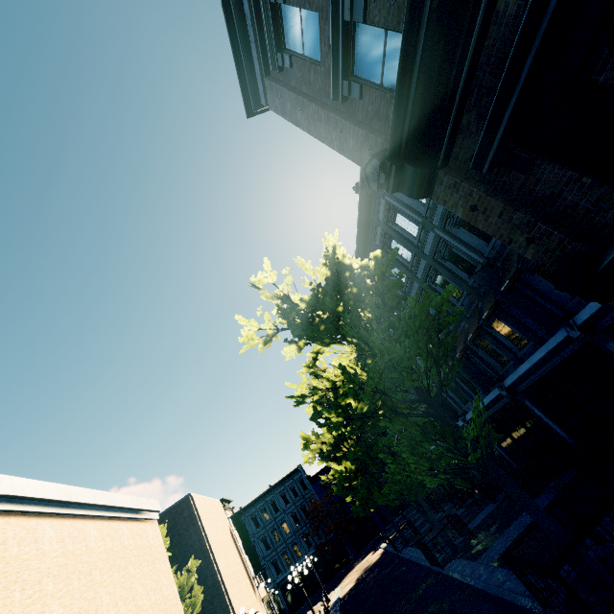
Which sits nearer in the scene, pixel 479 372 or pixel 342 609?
pixel 479 372

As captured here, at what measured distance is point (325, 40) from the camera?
7.06 meters

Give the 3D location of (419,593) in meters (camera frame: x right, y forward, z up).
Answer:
(4.83, 13.16, -12.27)

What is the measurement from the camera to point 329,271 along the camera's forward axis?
8477 millimetres

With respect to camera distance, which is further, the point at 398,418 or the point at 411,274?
the point at 411,274

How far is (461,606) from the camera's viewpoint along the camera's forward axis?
377 inches

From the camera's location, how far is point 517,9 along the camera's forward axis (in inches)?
161

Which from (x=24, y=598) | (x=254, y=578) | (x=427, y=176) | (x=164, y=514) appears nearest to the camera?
(x=427, y=176)

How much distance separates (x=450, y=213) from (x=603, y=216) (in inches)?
298

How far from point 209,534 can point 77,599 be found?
15071 millimetres

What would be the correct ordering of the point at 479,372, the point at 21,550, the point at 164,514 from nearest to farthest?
the point at 21,550
the point at 479,372
the point at 164,514

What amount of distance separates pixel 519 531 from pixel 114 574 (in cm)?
1521

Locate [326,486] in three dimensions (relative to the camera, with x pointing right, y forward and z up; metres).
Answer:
(2.94, 45.91, -26.90)

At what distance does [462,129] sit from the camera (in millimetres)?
5500

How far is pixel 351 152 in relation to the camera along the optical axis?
7859 millimetres

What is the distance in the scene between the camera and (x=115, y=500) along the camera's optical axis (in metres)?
14.1

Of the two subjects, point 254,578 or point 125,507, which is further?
point 254,578

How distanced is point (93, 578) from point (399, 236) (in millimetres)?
18151

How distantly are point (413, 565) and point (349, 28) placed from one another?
23875mm

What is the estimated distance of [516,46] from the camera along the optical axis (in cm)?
409

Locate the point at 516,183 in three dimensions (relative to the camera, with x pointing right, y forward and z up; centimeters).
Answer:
(354, 519, 208)

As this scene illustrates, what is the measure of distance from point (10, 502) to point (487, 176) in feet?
51.0

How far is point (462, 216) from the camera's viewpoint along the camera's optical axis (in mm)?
6117
